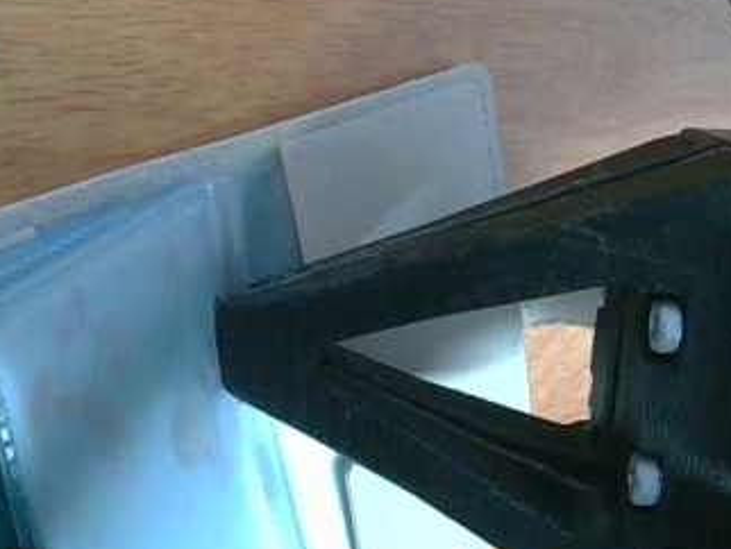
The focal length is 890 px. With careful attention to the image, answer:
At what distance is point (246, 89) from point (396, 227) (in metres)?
0.040

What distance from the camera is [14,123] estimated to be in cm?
11.3

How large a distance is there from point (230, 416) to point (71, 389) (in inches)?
1.37

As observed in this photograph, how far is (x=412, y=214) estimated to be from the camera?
0.167m

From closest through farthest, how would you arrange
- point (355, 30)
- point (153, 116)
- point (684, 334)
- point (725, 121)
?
point (684, 334) < point (153, 116) < point (355, 30) < point (725, 121)

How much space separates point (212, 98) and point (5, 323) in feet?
0.169

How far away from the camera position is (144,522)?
0.392ft

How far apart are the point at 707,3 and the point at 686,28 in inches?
0.58

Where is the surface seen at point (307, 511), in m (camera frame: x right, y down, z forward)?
(-0.010, 0.042, 0.158)

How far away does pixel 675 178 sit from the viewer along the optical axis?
4.38 inches

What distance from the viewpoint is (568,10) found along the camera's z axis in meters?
0.205

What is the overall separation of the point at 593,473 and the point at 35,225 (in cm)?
8.5

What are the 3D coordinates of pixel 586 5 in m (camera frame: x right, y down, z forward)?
(0.052, -0.063, 0.211)

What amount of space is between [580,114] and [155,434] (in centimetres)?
13.8

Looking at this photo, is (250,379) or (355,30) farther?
(355,30)

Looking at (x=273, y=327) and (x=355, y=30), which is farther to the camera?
(x=355, y=30)

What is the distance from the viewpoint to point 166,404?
12.4 centimetres

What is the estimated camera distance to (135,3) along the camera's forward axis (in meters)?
0.124

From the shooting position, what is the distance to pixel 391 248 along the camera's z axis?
128mm

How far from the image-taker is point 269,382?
0.133 metres

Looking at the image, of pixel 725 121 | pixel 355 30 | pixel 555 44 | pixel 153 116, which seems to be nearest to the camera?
pixel 153 116

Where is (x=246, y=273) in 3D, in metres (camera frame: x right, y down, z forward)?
(-0.019, 0.000, 0.141)

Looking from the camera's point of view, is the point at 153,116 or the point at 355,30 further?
the point at 355,30
